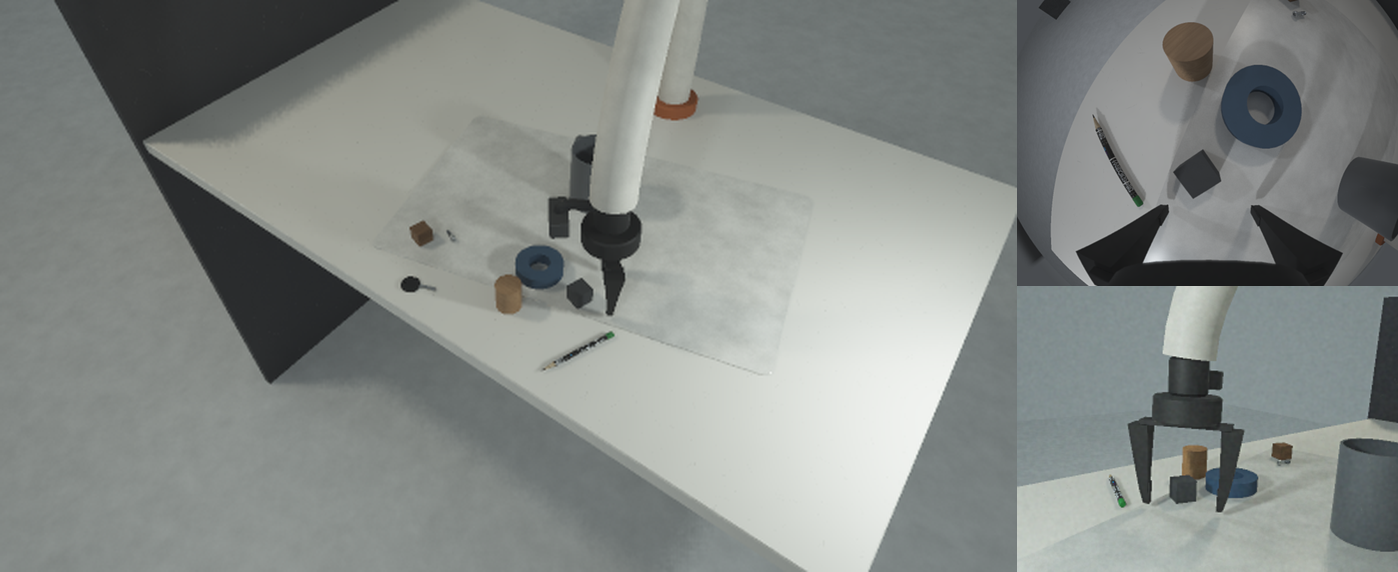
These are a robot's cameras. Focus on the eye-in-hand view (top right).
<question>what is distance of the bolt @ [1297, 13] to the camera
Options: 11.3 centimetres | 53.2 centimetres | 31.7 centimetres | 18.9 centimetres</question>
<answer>11.3 centimetres</answer>
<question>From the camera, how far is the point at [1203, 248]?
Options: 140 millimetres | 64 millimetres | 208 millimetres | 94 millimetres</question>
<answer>140 millimetres</answer>
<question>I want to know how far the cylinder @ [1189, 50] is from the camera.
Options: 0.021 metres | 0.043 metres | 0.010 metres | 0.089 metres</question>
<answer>0.089 metres</answer>
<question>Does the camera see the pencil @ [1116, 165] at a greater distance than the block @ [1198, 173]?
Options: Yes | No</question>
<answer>Yes</answer>
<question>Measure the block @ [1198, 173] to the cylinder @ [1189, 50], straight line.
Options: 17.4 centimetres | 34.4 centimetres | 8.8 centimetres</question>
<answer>8.8 centimetres</answer>
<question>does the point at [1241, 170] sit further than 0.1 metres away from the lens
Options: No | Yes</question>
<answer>Yes</answer>
